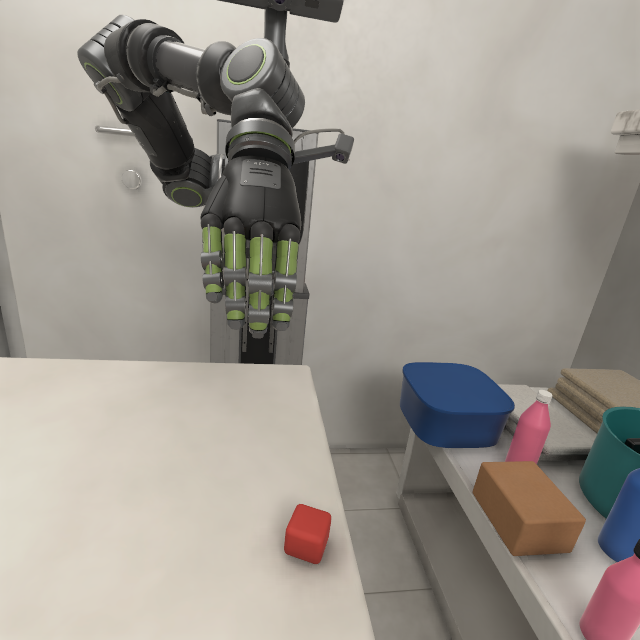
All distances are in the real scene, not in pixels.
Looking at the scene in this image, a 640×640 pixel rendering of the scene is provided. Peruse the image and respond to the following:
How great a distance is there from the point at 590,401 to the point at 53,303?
5.746 feet

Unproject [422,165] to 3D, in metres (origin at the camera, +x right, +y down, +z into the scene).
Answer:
(0.347, -0.523, 1.345)

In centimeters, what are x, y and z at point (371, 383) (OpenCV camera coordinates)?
(21.3, 26.3, 164.5)

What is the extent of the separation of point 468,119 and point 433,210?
0.303 m

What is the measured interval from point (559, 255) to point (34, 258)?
1872 mm

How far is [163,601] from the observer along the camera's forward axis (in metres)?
0.350

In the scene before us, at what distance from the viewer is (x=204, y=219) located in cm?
31.8

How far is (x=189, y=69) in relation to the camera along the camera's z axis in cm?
42.7

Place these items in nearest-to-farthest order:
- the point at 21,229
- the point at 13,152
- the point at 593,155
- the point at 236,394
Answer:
the point at 236,394, the point at 13,152, the point at 21,229, the point at 593,155

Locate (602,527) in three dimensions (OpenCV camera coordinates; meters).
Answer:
(0.570, 0.418, 0.801)

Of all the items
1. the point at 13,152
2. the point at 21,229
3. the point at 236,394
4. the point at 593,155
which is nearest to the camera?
the point at 236,394

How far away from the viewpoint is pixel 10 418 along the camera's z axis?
552mm

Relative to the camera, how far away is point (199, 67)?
402mm

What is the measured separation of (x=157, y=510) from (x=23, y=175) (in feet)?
4.008

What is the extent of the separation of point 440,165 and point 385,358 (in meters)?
0.743

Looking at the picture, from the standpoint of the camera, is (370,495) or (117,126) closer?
(117,126)

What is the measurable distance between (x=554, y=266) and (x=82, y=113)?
5.596 feet

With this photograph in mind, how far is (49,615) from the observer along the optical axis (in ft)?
1.086

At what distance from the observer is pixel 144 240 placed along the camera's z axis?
1.311 m

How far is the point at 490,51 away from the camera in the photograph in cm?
124.4

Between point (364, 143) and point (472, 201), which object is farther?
point (472, 201)

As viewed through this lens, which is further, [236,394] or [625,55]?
[625,55]

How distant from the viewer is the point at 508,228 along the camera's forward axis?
4.832ft
